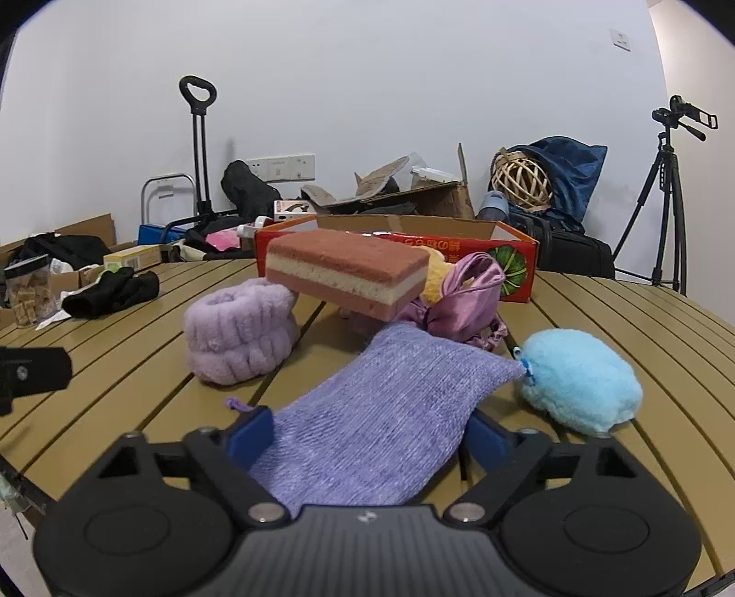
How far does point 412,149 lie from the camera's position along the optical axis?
3.299 feet

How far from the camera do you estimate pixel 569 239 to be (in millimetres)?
697

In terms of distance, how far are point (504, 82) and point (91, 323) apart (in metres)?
1.276

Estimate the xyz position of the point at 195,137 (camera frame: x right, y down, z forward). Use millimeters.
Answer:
(-521, -579, 804)

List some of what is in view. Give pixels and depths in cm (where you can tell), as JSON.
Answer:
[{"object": "tripod", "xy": [665, 217]}, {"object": "shiny purple cloth", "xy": [469, 299], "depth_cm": 23.7}, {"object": "lilac knitted pouch", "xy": [381, 413], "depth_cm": 14.2}, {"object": "fluffy lilac band", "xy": [239, 335]}, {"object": "light blue fluffy ball", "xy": [579, 381], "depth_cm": 15.6}, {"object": "pink layered sponge", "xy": [349, 271], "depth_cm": 20.7}]

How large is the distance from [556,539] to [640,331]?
37.5 centimetres

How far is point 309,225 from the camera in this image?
0.560 m

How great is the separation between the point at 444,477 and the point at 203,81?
1175 mm

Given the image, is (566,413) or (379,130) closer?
(566,413)

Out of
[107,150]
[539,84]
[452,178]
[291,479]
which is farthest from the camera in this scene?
[107,150]

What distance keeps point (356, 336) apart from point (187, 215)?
47.38 inches

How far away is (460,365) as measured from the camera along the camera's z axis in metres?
0.152

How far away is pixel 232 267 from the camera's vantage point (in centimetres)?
54.7

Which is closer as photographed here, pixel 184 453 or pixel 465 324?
pixel 184 453

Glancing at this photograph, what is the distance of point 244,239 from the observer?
68.7cm

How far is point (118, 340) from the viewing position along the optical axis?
0.273 meters

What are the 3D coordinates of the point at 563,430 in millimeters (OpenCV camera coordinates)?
(110, 56, 165)

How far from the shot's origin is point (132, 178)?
3.638 ft
